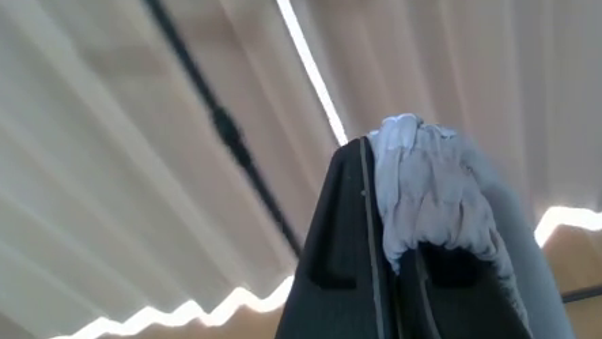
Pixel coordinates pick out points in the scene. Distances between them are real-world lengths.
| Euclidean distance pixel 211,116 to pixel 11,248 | 996 millimetres |
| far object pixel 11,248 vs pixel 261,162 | pixel 11,248 |
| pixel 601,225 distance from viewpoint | 1152 millimetres |
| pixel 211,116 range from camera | 611 millimetres |
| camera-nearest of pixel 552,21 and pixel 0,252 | pixel 552,21 |
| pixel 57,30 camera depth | 858 millimetres |
